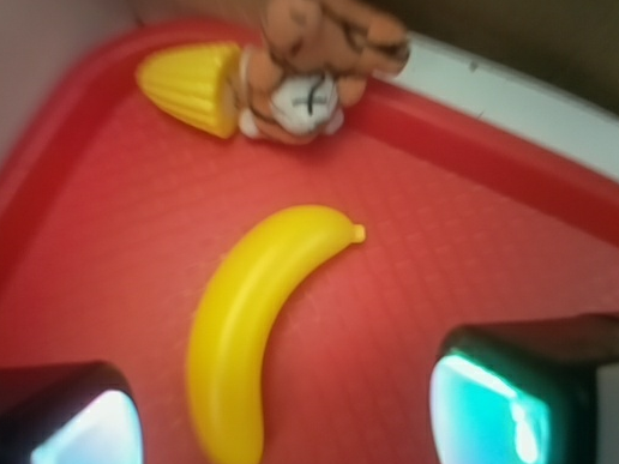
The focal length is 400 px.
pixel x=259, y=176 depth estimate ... 158 mm.
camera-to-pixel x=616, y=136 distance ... 178 mm.
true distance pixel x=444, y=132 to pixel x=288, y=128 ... 62 mm.
